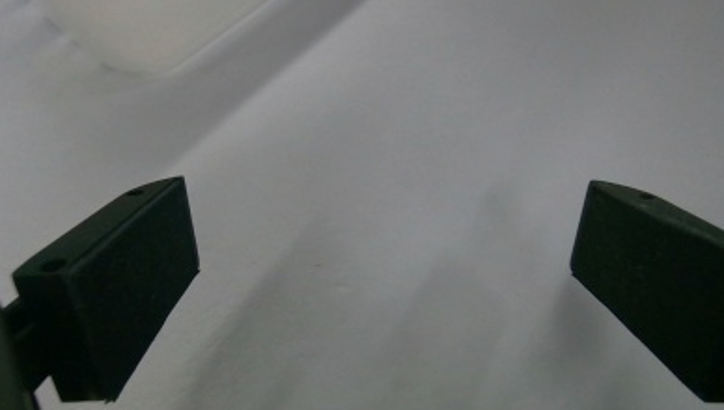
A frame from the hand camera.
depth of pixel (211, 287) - 12.3 centimetres.
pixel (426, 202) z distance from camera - 13.3 centimetres.
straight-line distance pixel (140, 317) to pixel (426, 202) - 8.9 centimetres.
